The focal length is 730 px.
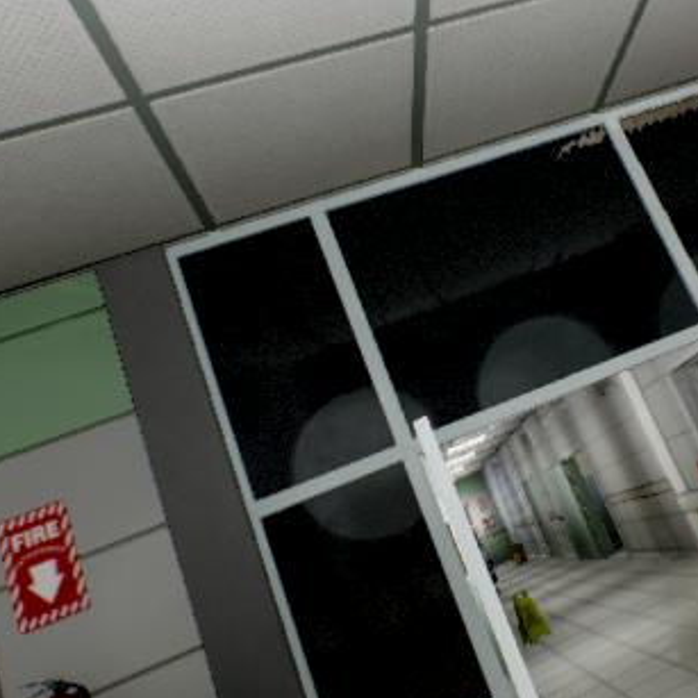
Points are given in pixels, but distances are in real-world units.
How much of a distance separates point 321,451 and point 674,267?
6.29 feet

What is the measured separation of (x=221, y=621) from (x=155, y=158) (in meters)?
1.81

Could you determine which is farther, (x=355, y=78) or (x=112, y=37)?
(x=355, y=78)

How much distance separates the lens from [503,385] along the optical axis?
330 cm

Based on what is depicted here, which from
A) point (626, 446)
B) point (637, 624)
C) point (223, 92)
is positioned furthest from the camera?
point (626, 446)

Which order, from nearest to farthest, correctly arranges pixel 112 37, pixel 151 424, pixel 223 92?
pixel 112 37 < pixel 223 92 < pixel 151 424

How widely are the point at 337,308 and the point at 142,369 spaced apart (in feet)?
2.84

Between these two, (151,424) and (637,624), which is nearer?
(151,424)

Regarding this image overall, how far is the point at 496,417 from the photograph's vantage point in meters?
3.23

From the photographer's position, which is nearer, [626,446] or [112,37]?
[112,37]

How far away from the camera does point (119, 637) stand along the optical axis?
313 centimetres

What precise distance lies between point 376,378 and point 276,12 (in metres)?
1.59

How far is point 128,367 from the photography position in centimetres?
339

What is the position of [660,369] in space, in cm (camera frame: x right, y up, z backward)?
(262, -17, -572)

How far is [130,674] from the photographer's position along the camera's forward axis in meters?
3.09

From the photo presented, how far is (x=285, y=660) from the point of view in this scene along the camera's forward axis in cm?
302

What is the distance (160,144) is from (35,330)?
3.74 feet

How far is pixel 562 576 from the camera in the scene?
1426 cm

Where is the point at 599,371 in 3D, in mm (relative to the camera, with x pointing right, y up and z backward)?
(1179, -105, -3247)

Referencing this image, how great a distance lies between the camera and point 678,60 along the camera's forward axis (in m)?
3.32

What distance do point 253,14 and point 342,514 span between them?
1979 mm

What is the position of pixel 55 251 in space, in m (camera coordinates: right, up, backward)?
(-1.16, 0.42, -3.30)

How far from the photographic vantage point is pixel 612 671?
6199 mm
